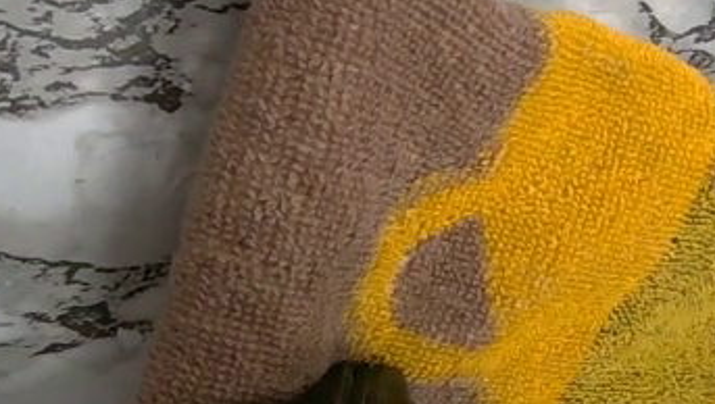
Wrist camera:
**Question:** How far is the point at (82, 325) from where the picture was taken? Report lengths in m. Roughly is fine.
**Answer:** 0.13 m

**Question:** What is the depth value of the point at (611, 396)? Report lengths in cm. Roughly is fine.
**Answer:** 17 cm

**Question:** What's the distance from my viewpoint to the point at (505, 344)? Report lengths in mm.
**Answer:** 154 mm

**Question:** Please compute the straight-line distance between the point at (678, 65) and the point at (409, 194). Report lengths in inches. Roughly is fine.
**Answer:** 2 in

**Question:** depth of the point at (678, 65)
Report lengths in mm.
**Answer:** 152 mm

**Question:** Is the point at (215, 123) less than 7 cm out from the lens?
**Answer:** nope

